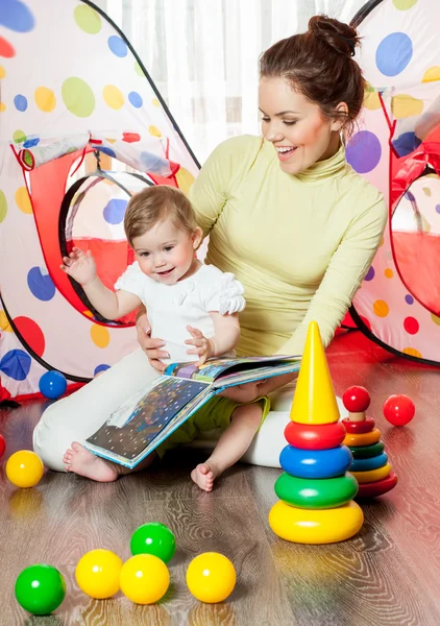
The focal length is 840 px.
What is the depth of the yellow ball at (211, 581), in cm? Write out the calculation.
Edges: (211, 551), (211, 604)
True size ≈ 6.6 cm
Apparent size = 604 − 551 = 53 px
Distance = focal length × true size / apparent size = 840 × 6.6 / 53 = 104.6 cm
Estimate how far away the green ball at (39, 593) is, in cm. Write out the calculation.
Edges: (40, 563), (39, 616)
True size ≈ 6.5 cm
Apparent size = √((40 − 39)² + (616 − 563)²) = 53 px
Distance = focal length × true size / apparent size = 840 × 6.5 / 53 = 103.0 cm
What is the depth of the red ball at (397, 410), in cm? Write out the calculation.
Edges: (399, 394), (399, 427)
True size ≈ 7.7 cm
Apparent size = 427 − 394 = 33 px
Distance = focal length × true size / apparent size = 840 × 7.7 / 33 = 196.0 cm
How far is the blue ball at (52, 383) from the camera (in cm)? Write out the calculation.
Edges: (52, 370), (52, 400)
True size ≈ 8.1 cm
Apparent size = 400 − 370 = 30 px
Distance = focal length × true size / apparent size = 840 × 8.1 / 30 = 226.8 cm
